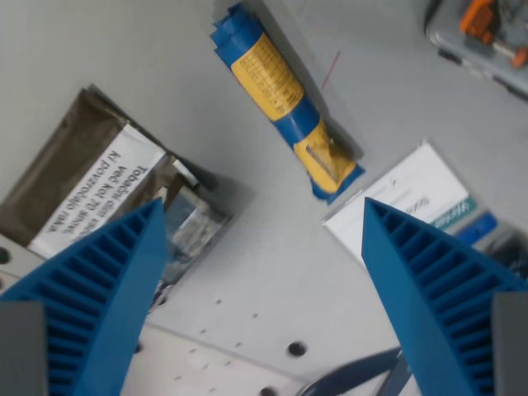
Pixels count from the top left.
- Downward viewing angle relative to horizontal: 66 deg
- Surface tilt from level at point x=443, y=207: 0 deg
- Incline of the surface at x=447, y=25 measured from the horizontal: 12 deg
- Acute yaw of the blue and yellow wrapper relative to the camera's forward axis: 38 deg
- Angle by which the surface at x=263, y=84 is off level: 20 deg
